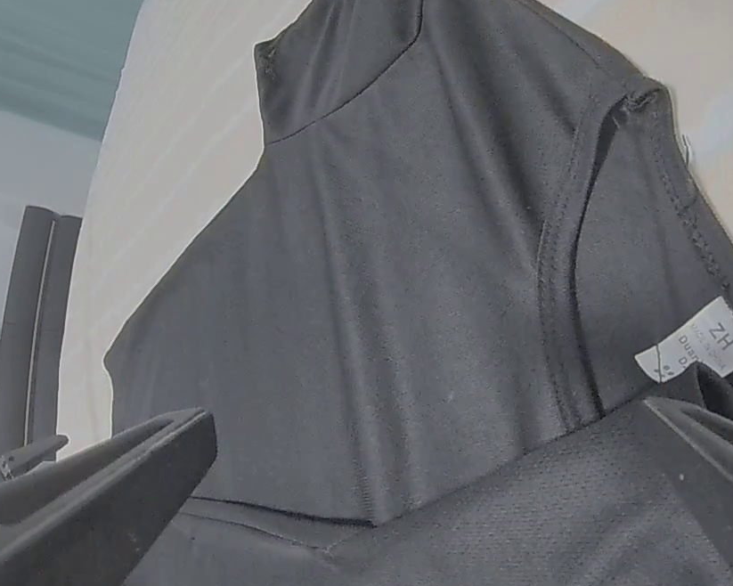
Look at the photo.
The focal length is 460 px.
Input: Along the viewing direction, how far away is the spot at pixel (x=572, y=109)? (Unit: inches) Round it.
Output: 6 in
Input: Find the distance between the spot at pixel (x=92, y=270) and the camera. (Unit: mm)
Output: 775 mm
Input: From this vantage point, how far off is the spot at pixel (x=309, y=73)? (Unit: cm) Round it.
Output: 29 cm
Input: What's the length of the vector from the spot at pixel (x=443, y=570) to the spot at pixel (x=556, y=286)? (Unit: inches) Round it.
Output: 5 in
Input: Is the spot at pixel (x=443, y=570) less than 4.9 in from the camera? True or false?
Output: False
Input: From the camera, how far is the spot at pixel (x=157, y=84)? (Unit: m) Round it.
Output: 0.68 m
